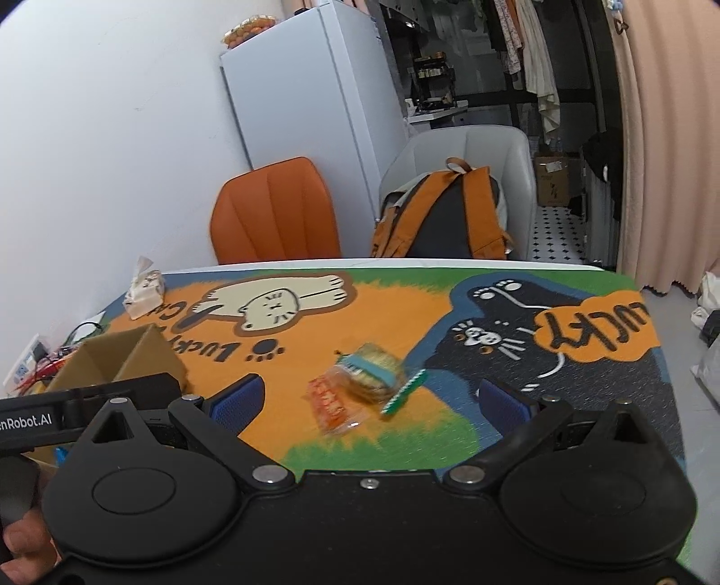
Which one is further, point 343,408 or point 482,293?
point 482,293

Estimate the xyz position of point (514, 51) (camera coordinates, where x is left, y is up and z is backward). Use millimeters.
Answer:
(-973, 1637, -1651)

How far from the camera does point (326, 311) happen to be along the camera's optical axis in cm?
45.6

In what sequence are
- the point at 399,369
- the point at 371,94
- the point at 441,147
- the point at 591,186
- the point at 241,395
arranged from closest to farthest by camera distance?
the point at 241,395
the point at 399,369
the point at 441,147
the point at 371,94
the point at 591,186

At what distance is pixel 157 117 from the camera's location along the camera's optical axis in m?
0.86

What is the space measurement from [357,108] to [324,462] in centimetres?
106.1

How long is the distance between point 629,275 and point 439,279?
1374 mm

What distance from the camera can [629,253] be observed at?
47.12 inches

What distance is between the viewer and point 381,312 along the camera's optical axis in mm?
422

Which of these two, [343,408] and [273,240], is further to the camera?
[273,240]

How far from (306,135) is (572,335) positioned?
110.0cm

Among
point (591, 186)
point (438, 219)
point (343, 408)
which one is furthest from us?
point (591, 186)

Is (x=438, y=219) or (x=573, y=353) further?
(x=438, y=219)

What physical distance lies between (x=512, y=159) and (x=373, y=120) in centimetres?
57.7

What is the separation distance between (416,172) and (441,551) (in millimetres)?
951

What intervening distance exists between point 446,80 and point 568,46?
4.029ft

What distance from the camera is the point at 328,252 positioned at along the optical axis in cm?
114.7

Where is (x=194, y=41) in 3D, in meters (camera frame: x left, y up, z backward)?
(0.689, 1.004, -0.897)

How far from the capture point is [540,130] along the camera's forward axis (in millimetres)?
2431

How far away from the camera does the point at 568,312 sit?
33.2cm

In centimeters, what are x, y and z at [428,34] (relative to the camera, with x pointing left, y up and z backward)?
(-55.3, 245.8, -241.9)

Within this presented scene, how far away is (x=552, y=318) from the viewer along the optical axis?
330mm

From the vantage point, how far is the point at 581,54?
1906mm
